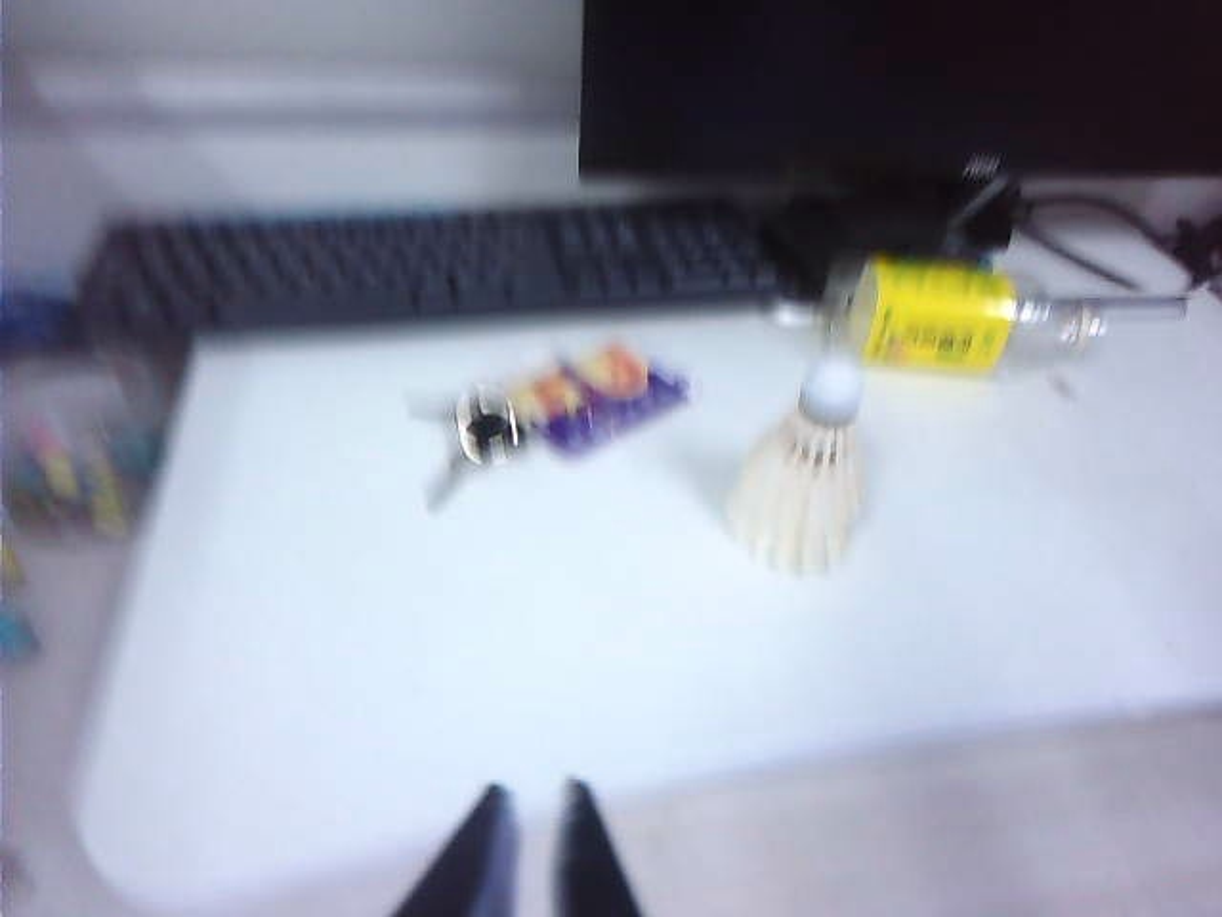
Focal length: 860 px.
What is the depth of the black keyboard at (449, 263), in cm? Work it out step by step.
Real size ≈ 43.4 cm
Opposite edges: (83, 282), (762, 247)
Apparent size = √((762 - 83)² + (282 - 247)²) = 680 px
Depth = focal length · real size / apparent size = 860 · 43.4 / 680 = 54.9 cm
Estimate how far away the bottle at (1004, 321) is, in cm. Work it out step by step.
Real size ≈ 5.6 cm
Opposite edges: (1001, 367), (1009, 276)
Apparent size = √((1009 - 1001)² + (367 - 276)²) = 91 px
Depth = focal length · real size / apparent size = 860 · 5.6 / 91 = 52.9 cm
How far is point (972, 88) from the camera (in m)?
0.54
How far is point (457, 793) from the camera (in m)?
0.33
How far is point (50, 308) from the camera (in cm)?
57.0
